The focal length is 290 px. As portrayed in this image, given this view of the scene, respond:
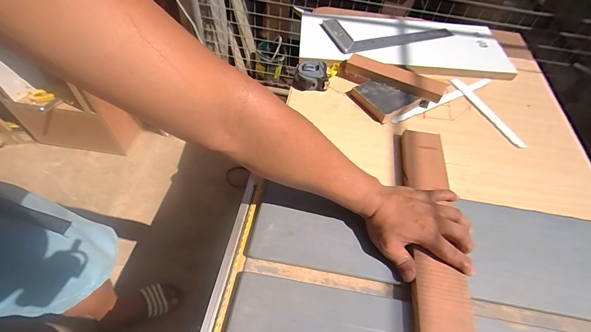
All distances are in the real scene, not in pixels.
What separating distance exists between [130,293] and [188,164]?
638 millimetres

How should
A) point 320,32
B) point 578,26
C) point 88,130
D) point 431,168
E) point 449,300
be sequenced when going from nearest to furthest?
point 449,300 < point 431,168 < point 320,32 < point 578,26 < point 88,130

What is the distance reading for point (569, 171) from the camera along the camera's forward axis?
0.52 meters

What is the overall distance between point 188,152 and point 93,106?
44.7cm

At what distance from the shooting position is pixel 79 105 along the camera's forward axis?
4.060 ft

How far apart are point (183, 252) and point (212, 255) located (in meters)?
0.12

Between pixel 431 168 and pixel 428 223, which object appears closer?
pixel 428 223

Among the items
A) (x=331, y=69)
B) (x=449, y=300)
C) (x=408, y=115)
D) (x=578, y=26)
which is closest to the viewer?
(x=449, y=300)

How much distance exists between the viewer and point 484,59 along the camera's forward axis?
678 millimetres

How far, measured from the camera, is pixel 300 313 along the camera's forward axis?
367 mm

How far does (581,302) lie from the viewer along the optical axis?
393mm

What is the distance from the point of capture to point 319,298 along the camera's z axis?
0.38 meters

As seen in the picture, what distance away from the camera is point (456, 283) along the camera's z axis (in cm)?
38.1

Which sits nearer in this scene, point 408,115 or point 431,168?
point 431,168

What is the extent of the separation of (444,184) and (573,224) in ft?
0.66

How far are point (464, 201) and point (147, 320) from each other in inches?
42.47

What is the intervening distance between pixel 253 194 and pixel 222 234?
2.907ft

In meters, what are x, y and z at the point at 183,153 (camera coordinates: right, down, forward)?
(-0.573, -0.062, 1.506)

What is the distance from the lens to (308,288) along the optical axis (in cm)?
38.8

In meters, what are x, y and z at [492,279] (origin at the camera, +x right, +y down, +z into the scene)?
(0.274, 0.158, 0.410)

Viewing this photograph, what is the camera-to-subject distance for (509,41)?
793 mm

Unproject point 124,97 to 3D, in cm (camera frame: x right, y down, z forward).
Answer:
(-13.8, -5.5, 23.7)

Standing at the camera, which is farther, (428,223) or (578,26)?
(578,26)
